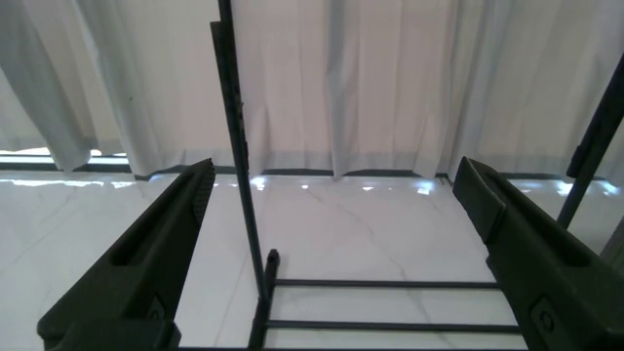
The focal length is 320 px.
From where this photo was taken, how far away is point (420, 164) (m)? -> 1.436 meters
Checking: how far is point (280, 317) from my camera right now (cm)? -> 87.3 centimeters
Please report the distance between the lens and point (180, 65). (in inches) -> 52.1 inches
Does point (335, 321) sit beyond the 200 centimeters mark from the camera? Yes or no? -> No
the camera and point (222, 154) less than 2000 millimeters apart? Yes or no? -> Yes
